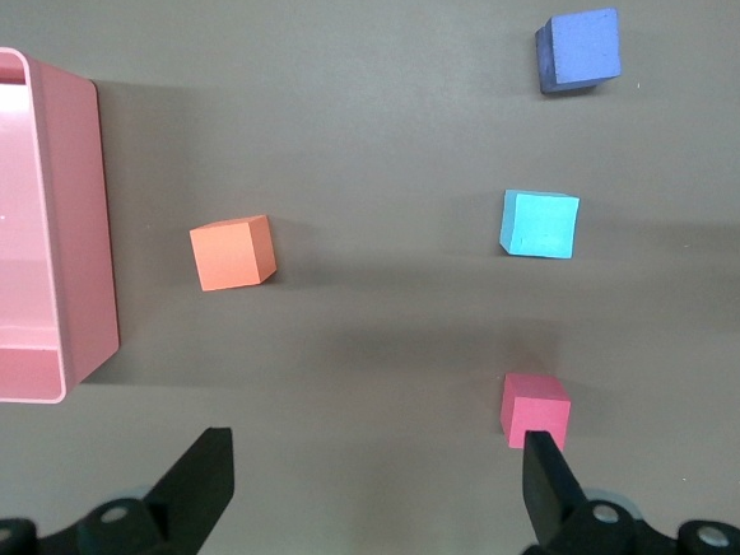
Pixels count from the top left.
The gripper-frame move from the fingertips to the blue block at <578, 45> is 159 mm right, 224 mm up and 294 mm forward.
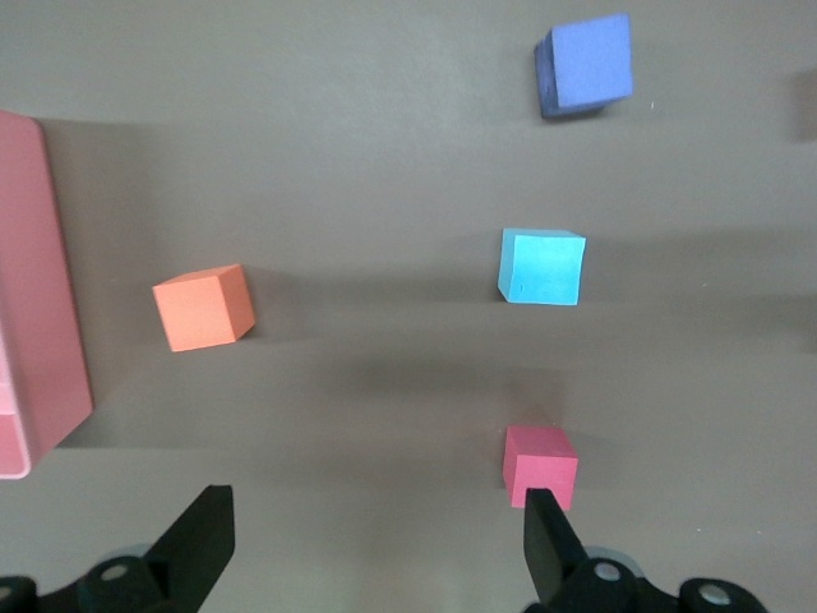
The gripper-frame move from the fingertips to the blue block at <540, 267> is 119 mm right, 77 mm up and 264 mm forward.
